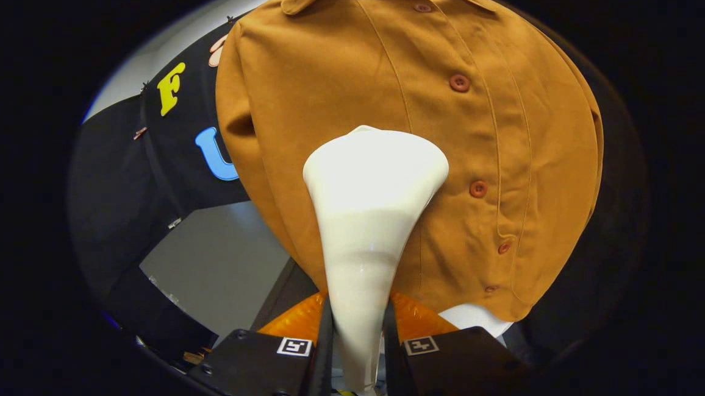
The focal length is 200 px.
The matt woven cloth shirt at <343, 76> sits 0.13 m from the camera.
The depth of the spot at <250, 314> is 0.14 m.
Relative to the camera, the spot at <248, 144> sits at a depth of 0.17 m.
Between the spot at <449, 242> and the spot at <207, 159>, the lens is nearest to the spot at <449, 242>.
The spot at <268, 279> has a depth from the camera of 0.18 m.
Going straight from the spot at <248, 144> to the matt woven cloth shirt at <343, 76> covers 0.11 m.
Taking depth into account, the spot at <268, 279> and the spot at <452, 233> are 0.19 m apart.
